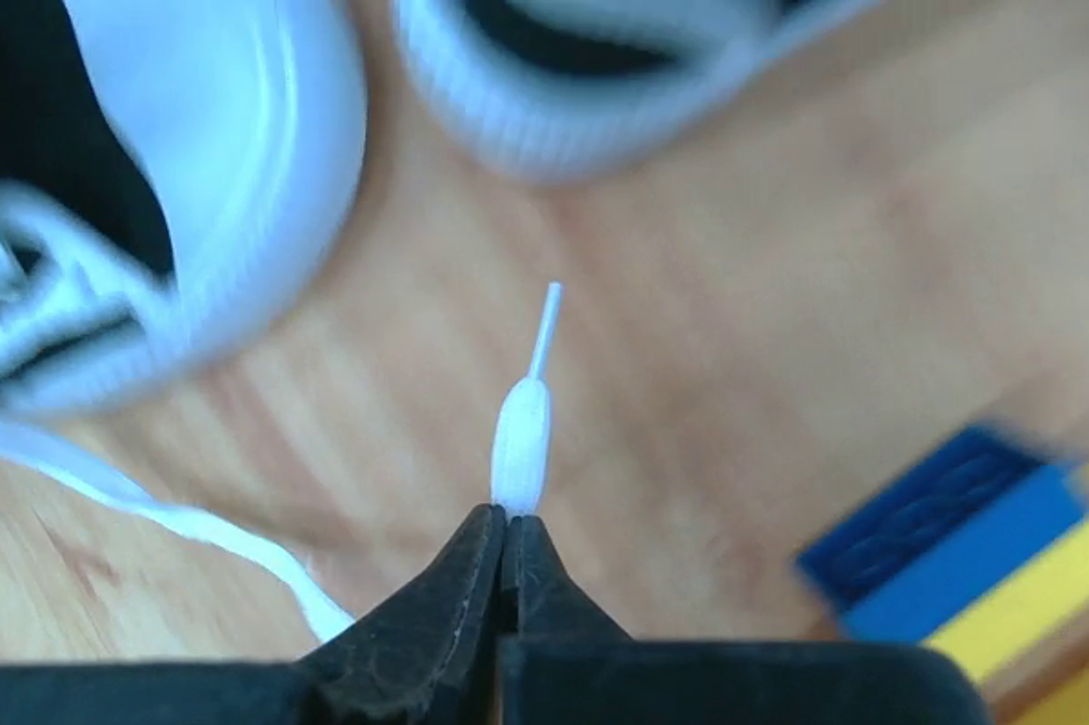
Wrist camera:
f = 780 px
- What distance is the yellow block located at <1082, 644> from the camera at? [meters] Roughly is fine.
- Roughly 0.22m
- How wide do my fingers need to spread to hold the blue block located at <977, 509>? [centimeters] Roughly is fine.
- Roughly 4cm
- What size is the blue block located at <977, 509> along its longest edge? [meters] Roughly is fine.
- Roughly 0.06m
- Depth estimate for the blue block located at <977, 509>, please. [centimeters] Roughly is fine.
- Roughly 19cm
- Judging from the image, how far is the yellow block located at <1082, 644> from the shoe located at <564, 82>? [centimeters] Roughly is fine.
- Roughly 21cm
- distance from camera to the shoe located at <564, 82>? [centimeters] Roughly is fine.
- Roughly 15cm
